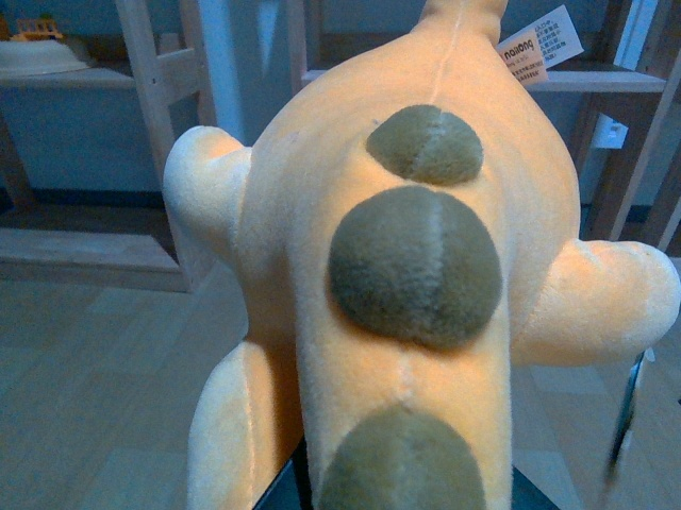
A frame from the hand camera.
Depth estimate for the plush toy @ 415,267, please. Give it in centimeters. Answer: roughly 5.6cm
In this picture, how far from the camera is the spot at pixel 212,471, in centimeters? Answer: roughly 10.2cm
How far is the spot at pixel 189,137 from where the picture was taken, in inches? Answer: roughly 5.8in
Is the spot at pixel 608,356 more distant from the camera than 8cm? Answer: yes
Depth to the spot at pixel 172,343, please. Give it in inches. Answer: roughly 34.6in
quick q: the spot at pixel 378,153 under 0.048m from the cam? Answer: no
